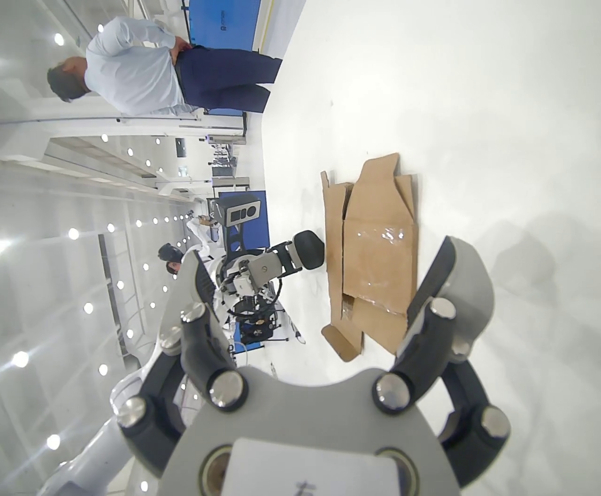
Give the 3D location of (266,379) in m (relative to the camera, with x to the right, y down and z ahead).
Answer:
(-0.011, 0.039, 0.061)

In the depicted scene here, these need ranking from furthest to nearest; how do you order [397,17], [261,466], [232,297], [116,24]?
1. [116,24]
2. [232,297]
3. [397,17]
4. [261,466]

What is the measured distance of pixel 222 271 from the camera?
0.360 metres

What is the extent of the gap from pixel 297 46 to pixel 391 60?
0.932ft

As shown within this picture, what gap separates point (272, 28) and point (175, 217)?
5.208m

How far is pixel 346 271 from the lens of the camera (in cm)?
25.0

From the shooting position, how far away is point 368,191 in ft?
0.681

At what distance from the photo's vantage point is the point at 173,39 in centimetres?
114.9

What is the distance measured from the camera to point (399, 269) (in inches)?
7.30

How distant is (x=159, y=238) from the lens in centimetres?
622.0

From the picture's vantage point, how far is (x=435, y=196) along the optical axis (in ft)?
0.511

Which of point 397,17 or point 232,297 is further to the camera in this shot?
point 232,297

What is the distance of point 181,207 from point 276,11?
205.03 inches

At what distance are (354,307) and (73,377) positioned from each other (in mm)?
6056

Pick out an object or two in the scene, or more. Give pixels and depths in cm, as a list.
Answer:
- carton (375, 244): 20.4 cm

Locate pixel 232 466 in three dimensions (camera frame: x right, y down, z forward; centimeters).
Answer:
(-1.5, 4.7, 4.3)

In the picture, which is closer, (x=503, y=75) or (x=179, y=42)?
(x=503, y=75)

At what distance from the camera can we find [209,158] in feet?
18.851
